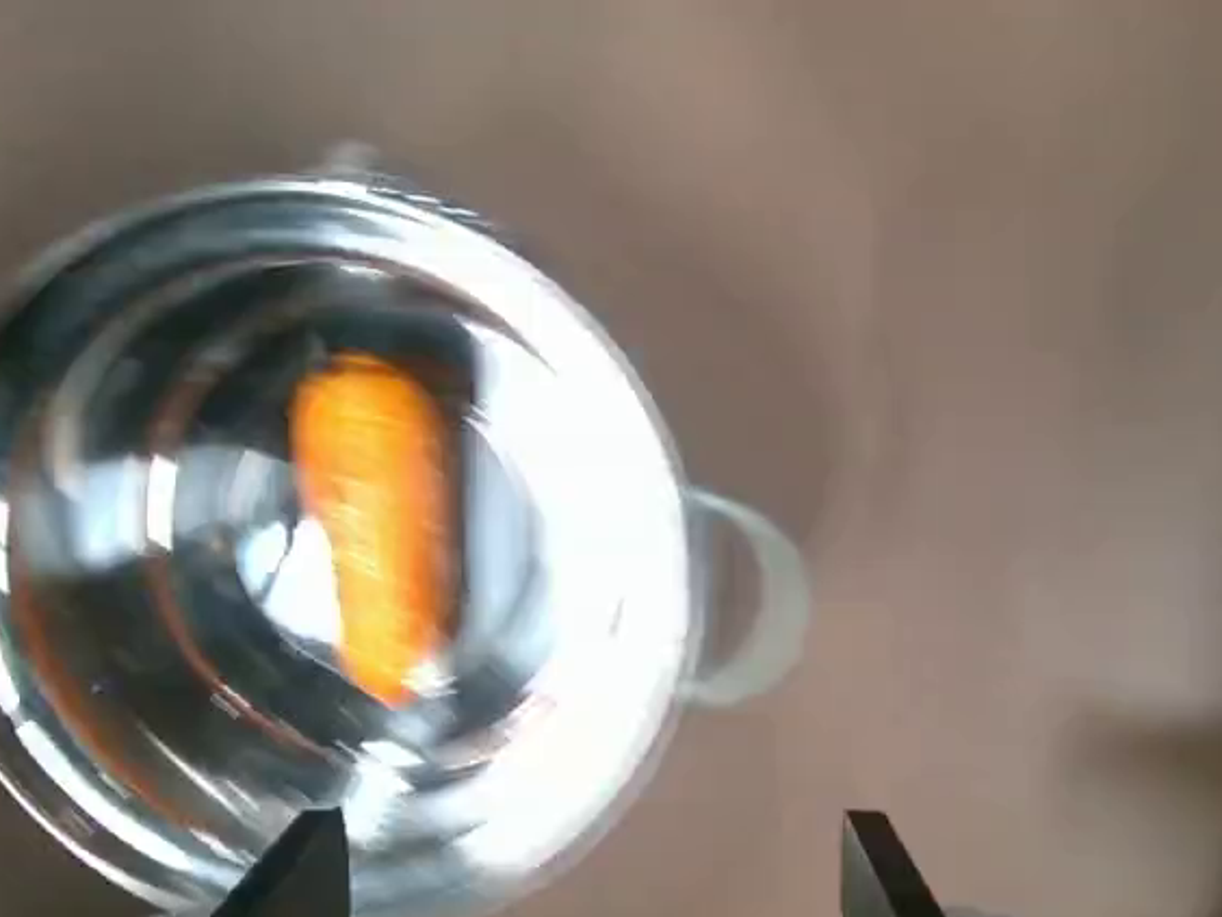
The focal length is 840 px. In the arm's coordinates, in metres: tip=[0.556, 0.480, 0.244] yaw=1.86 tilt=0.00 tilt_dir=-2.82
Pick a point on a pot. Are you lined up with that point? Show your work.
Pot: pixel (601, 564)
Going straight down, the gripper lands at: (624, 624)
Offset right in the picture ≈ -0.011 m
Offset up in the picture ≈ 0.016 m
Picture right, in the arm's axes = (cos(yaw), sin(yaw)) = (cos(1.86), sin(1.86)) = (-0.285, 0.958)
Picture up, in the arm's axes = (-sin(yaw), cos(yaw)) = (-0.958, -0.285)
Move = offset right · picture right + offset up · picture up = -0.011 · (-0.285, 0.958) + 0.016 · (-0.958, -0.285) = (-0.012, -0.015) m
Goal = tip + move = (0.556, 0.480) + (-0.012, -0.015) = (0.544, 0.465) m
Distance to move = √((-0.012)² + (-0.015)²) = 0.019 m
Lined up (within 0.02 m)? 0.019 < 0.02, so yes
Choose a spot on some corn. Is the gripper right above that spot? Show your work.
Corn: pixel (375, 523)
Going straight down, the gripper lands at: (624, 624)
Offset right in the picture ≈ -0.097 m
Offset up in the picture ≈ 0.036 m
Picture right, in the arm's axes = (cos(yaw), sin(yaw)) = (cos(1.86), sin(1.86)) = (-0.285, 0.958)
Picture up, in the arm's axes = (-sin(yaw), cos(yaw)) = (-0.958, -0.285)
Move = offset right · picture right + offset up · picture up = -0.097 · (-0.285, 0.958) + 0.036 · (-0.958, -0.285) = (-0.007, -0.103) m
Goal = tip + move = (0.556, 0.480) + (-0.007, -0.103) = (0.549, 0.377) m
Distance to move = √((-0.007)² + (-0.103)²) = 0.103 m
Lined up (within 0.02 m)? 0.103 ≥ 0.02, so no
